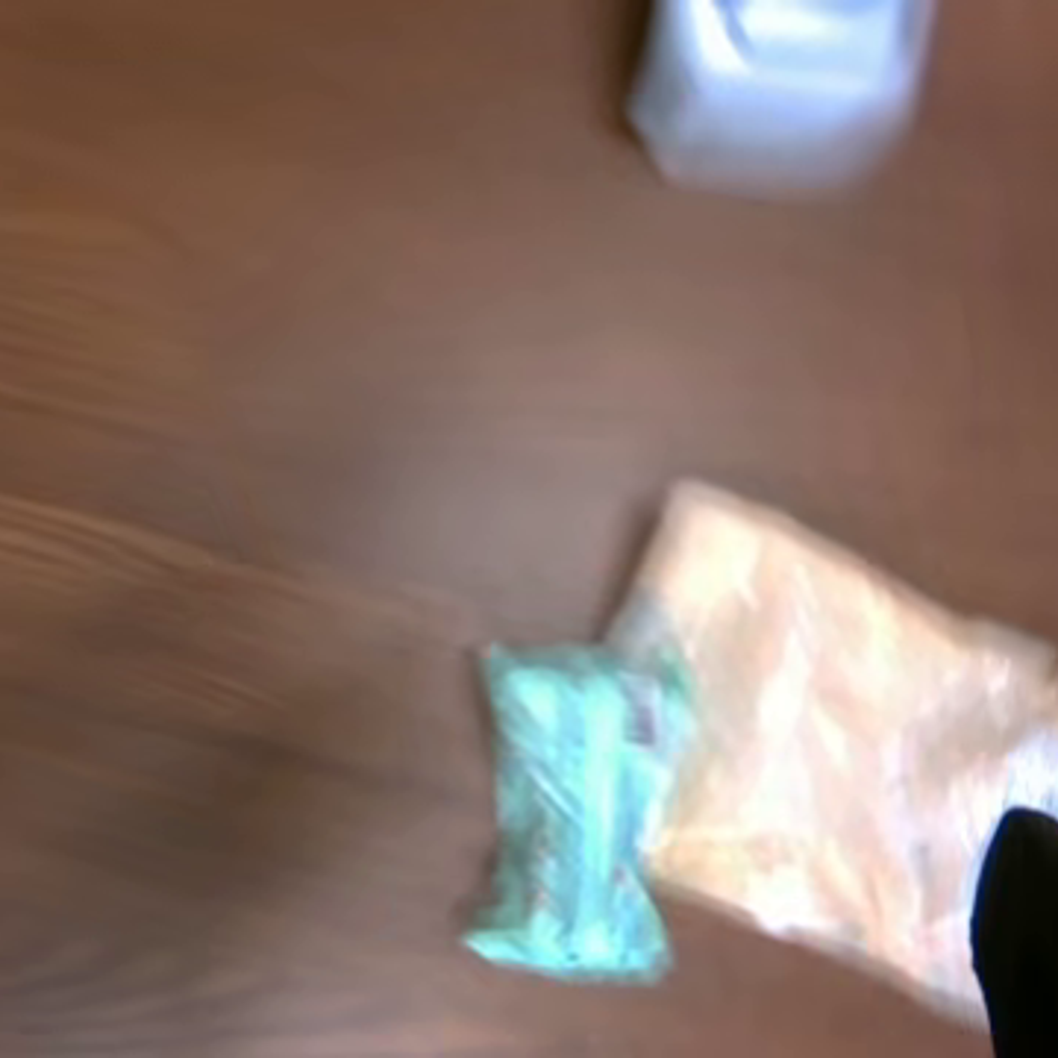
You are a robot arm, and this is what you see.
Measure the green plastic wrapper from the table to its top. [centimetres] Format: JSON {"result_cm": 4.0}
